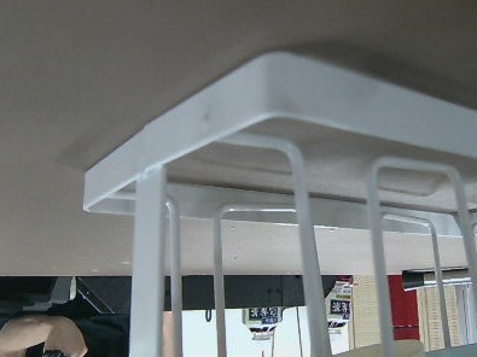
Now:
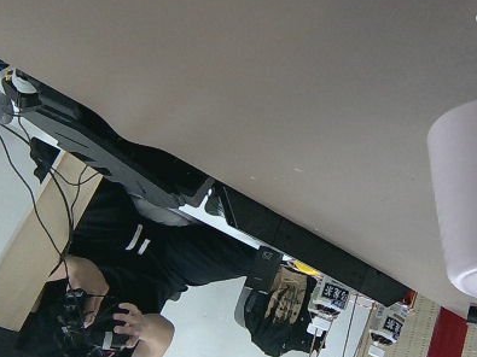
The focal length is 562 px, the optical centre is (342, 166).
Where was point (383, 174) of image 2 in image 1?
[208, 250]
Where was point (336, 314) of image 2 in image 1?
[272, 329]
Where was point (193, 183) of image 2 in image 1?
[44, 287]
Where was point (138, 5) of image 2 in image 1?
out of view
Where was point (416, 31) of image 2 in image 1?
[63, 199]
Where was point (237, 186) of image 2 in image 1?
[89, 274]
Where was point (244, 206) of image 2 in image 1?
[110, 285]
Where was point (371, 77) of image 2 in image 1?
[82, 222]
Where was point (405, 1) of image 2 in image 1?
[6, 188]
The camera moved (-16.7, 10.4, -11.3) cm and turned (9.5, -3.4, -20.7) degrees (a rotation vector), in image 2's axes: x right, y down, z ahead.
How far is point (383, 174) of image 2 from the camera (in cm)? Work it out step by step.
Match in image 1: (208, 250)
Lens distortion: small
Without the rotation = (208, 250) rotated by (-9.5, 3.4, 20.7) degrees = (200, 296)
Shift in x = 200 - 383 = -183 px
Pixels from centre = 200 - 342 = -142 px
Depth = (focal length · move right - pixels from centre · move ahead) / shift = (562 · (-16.7) - (-142) · (-11.3)) / (-183) = (-9385.4 - 1604.6) / (-183) = -10990 / (-183) = 60.1 cm
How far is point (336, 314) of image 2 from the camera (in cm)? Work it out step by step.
Match in image 1: (272, 329)
Lens distortion: small
Without the rotation = (272, 329) rotated by (-9.5, 3.4, 20.7) degrees = (229, 400)
Shift in x = 229 - 336 = -107 px
Pixels from centre = 229 - 342 = -113 px
Depth = (focal length · move right - pixels from centre · move ahead) / shift = (562 · (-16.7) - (-113) · (-11.3)) / (-107) = (-9385.4 - 1276.9) / (-107) = -10662.3 / (-107) = 99.6 cm
